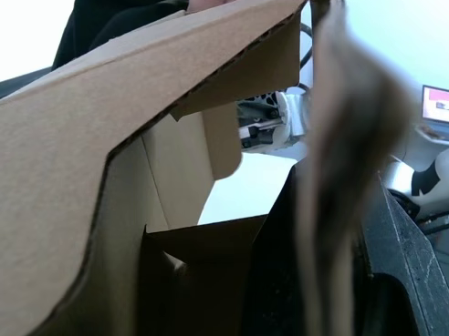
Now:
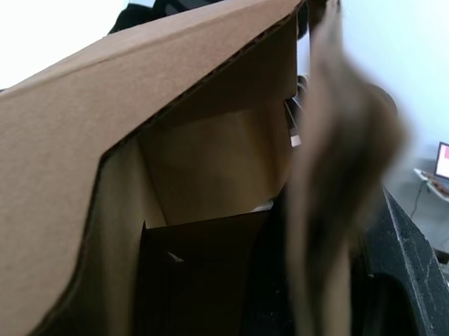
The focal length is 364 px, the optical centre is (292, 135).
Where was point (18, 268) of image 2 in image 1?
on the gripper
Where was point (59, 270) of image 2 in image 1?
on the gripper
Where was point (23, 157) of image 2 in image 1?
moved
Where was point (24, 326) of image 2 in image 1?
on the gripper
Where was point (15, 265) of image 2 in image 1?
on the gripper
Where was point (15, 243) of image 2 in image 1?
on the gripper
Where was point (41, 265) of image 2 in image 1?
on the gripper
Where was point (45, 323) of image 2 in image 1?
on the gripper
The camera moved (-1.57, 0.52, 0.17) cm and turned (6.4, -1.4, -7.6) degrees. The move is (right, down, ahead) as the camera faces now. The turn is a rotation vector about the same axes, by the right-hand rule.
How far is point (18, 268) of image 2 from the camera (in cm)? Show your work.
In image 1: it moves with the camera, so can't triangulate
Depth by eye ≈ 4.8 cm
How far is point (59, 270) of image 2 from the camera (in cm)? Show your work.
In image 1: it moves with the camera, so can't triangulate
Depth by eye ≈ 5.0 cm
